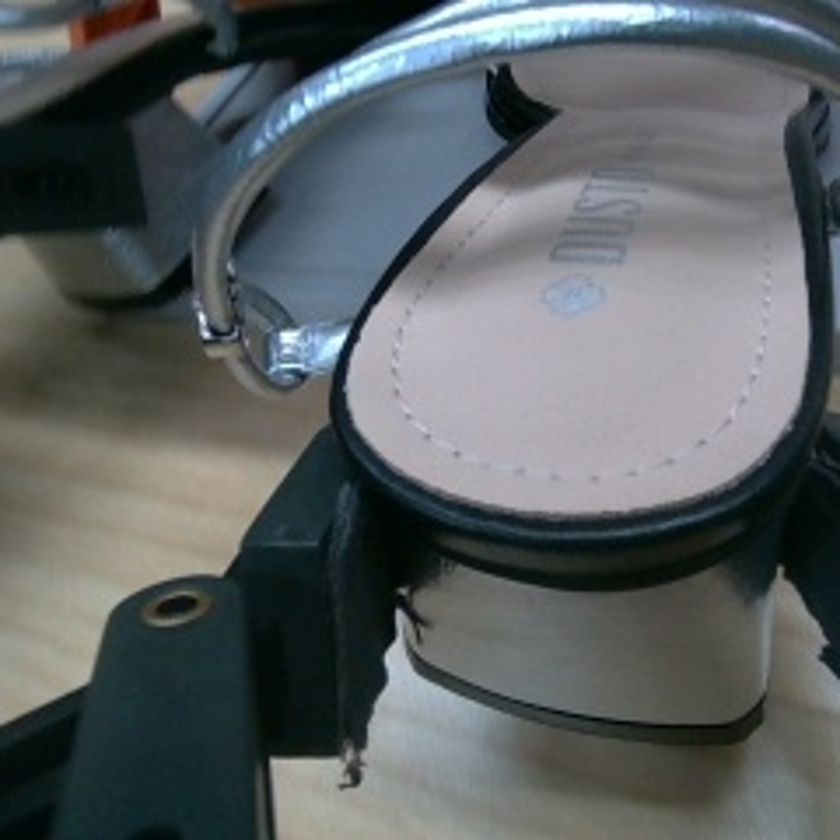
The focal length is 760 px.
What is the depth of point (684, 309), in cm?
8.3
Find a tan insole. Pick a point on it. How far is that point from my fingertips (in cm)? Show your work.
Where the fingertips would meet: at (590, 463), depth ≈ 11.2 cm
Tan insole: at (579, 355), depth ≈ 8.1 cm
Ahead = object depth - fingertip depth = 8.1 - 11.2 = -3.1 cm
Right of the fingertips ≈ -0.4 cm
Down from the fingertips ≈ -1.3 cm
Straight-line distance = sqrt(ahead^2 + right^2 + down^2) = sqrt((-3.1)^2 + (-0.4)^2 + (-1.3)^2) = 3.4 cm
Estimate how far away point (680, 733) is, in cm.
9.6
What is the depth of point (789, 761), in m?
0.12
